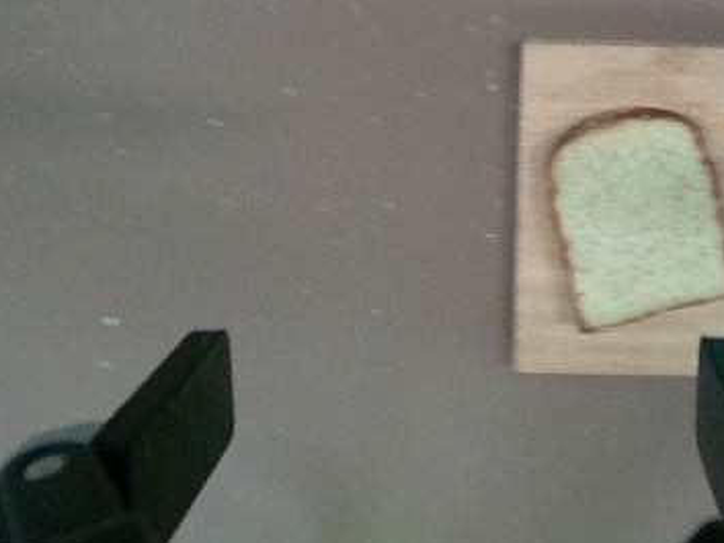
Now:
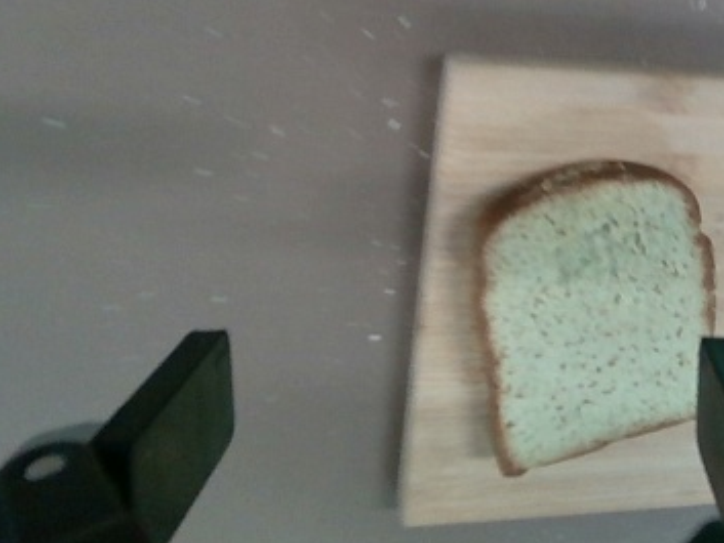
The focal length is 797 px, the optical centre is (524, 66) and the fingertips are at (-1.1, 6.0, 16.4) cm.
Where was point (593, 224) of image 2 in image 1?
[626, 150]
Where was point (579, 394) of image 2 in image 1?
[628, 274]
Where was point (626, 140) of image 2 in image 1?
[649, 92]
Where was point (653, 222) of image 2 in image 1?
[669, 148]
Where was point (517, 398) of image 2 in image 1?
[583, 274]
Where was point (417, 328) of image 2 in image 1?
[515, 226]
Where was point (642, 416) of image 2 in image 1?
[678, 294]
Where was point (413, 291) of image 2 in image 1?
[512, 202]
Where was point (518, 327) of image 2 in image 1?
[579, 222]
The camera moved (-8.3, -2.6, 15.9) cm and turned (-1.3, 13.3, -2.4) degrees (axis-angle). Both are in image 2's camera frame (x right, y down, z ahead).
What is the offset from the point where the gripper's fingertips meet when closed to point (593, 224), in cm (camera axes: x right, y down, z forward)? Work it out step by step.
In image 1: (626, 150)
Lens distortion: small
Corrected for the turn = (626, 150) rotated by (1.3, -13.3, 2.4) degrees = (437, 132)
Shift in x = 437 - 593 = -156 px
Pixels from centre = 437 - 524 = -87 px
Depth = (focal length × move right - pixels from centre × move ahead) / shift = (797 × (-8.3) - (-87) × 15.9) / (-156) = (-6615.1 - (-1383.3)) / (-156) = -5231.8 / (-156) = 33.5 cm
Right of the camera = (x - centre x) × depth / focal length = (593 - 524) × 33.5 / 797 = 2.9 cm
Down from the camera = (y - centre y) × depth / focal length = (224 - 66) × 33.5 / 797 = 6.6 cm
Offset = (right, down, depth) - fingertips = (2.9, 6.6, 33.5) - (-1.1, 6.0, 16.4) = (4.0, 0.6, 17.1) cm
If I closed now, would that point be between the fingertips? no
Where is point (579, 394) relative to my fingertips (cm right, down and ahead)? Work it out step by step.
In image 1: (628, 274)
Lens distortion: small
Corrected for the turn = (628, 274) rotated by (1.3, -13.3, 2.4) degrees = (434, 255)
Shift in x = 434 - 579 = -145 px
Pixels from centre = 434 - 524 = -90 px
Depth = (focal length × move right - pixels from centre × move ahead) / shift = (797 × (-8.3) - (-90) × 15.9) / (-145) = (-6615.1 - (-1431)) / (-145) = -5184.1 / (-145) = 35.8 cm
Right of the camera = (x - centre x) × depth / focal length = (579 - 524) × 35.8 / 797 = 2.5 cm
Down from the camera = (y - centre y) × depth / focal length = (394 - 66) × 35.8 / 797 = 14.7 cm
Offset = (right, down, depth) - fingertips = (2.5, 14.7, 35.8) - (-1.1, 6.0, 16.4) = (3.6, 8.7, 19.4) cm
If I closed now, would that point be between the fingertips? no
